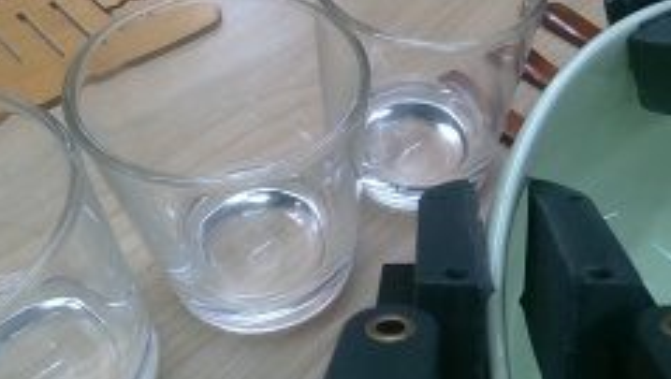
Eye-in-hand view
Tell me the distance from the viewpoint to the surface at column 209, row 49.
roughly 191 mm
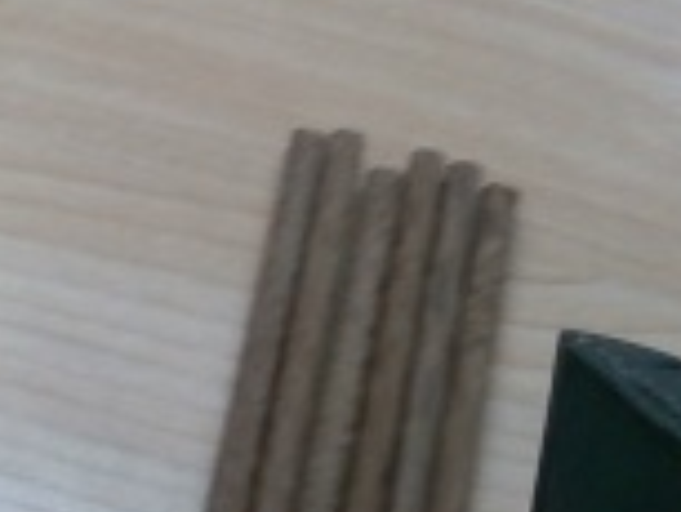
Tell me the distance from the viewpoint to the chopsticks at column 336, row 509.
roughly 155 mm
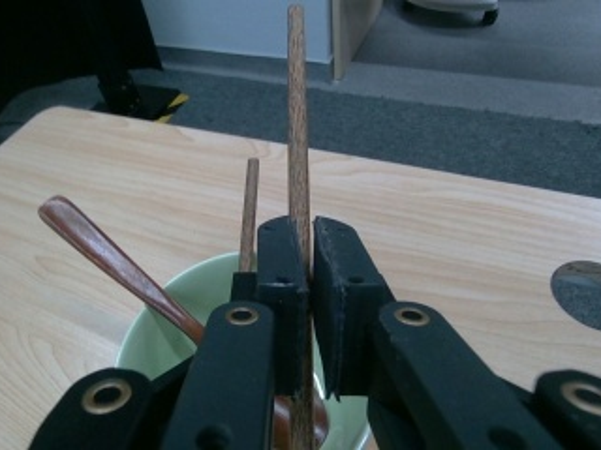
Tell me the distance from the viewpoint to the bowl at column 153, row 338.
roughly 206 mm
